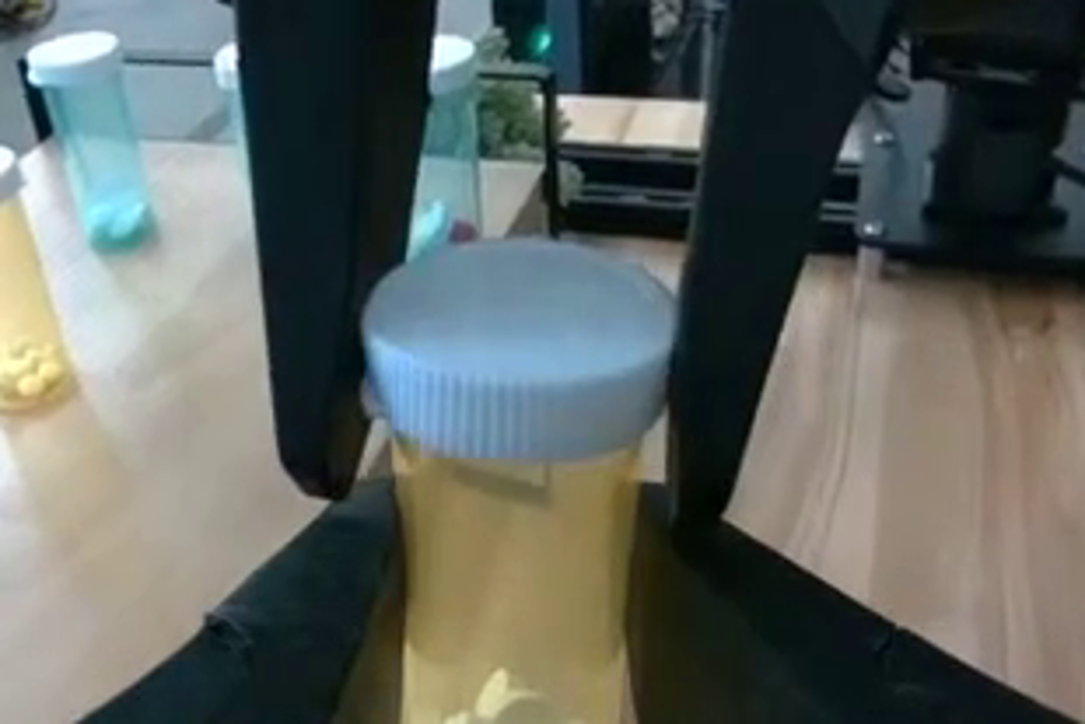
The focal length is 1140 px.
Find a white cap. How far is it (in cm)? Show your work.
Location: (516, 327)
Endpoints: (365, 349), (670, 349)
Size in the image = 670 - 365 = 305 px
Actual size ≈ 2.4 cm
Distance = focal length * actual size / size in the image = 1140 * 2.4 / 305 = 9.0 cm
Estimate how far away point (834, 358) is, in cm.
51.3
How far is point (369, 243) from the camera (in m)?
0.101
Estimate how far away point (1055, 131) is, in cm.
52.7
